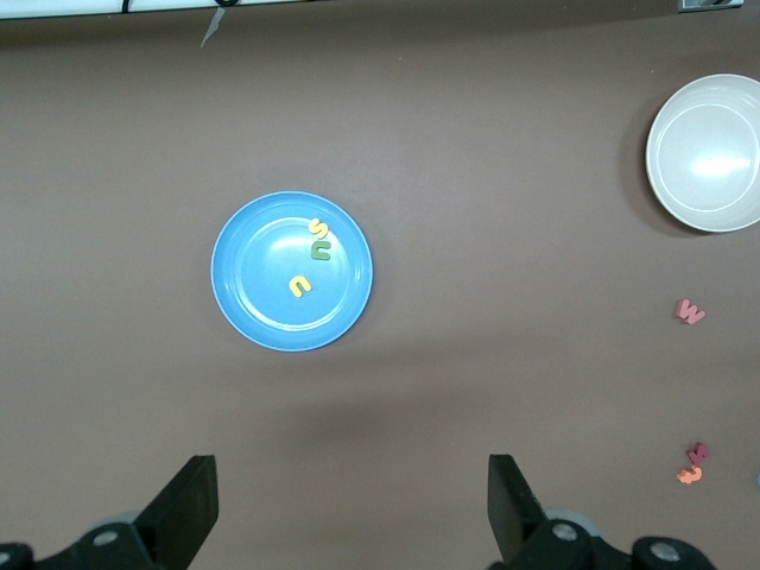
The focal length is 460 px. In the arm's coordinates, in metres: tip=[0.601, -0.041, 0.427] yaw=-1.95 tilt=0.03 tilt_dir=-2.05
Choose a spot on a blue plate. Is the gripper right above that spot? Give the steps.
Blue plate: pixel (291, 278)
Spot straight below the gripper: (367, 308)
Offset right in the picture ≈ -0.094 m
Offset up in the picture ≈ 0.040 m
Picture right, in the arm's axes = (cos(yaw), sin(yaw)) = (cos(-1.95), sin(-1.95)) = (-0.370, -0.929)
Picture up, in the arm's axes = (-sin(yaw), cos(yaw)) = (0.929, -0.370)
Move = offset right × picture right + offset up × picture up = -0.094 × (-0.370, -0.929) + 0.040 × (0.929, -0.370) = (0.072, 0.073) m
Goal = tip + move = (0.601, -0.041) + (0.072, 0.073) = (0.673, 0.032) m
Distance to move = √(0.072² + 0.073²) = 0.103 m
Lined up (within 0.02 m)? 0.103 ≥ 0.02, so no
